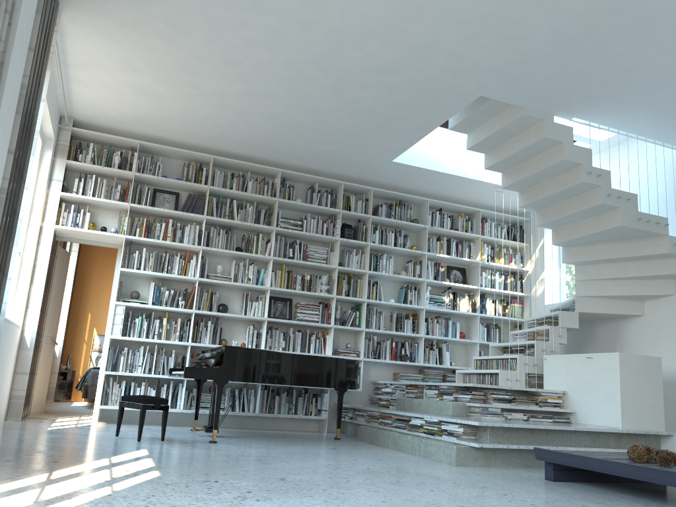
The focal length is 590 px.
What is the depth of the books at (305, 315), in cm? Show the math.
Edges: (294, 315), (319, 315)
Actual size ≈ 31.1 cm
Size in pixels = 319 - 294 = 25 px
Depth = focal length · actual size / size in pixels = 590 · 31.1 / 25 = 734.0 cm
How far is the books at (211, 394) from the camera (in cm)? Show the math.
Edges: (201, 394), (224, 394)
Actual size ≈ 26.1 cm
Size in pixels = 224 - 201 = 23 px
Depth = focal length · actual size / size in pixels = 590 · 26.1 / 23 = 669.5 cm
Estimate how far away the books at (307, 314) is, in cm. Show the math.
Edges: (296, 313), (320, 313)
Actual size ≈ 29.0 cm
Size in pixels = 320 - 296 = 24 px
Depth = focal length · actual size / size in pixels = 590 · 29.0 / 24 = 712.9 cm
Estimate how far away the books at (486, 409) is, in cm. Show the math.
Edges: (468, 409), (501, 410)
Actual size ≈ 30.8 cm
Size in pixels = √((501 - 468)² + (410 - 409)²) = 33 px
Depth = focal length · actual size / size in pixels = 590 · 30.8 / 33 = 550.7 cm
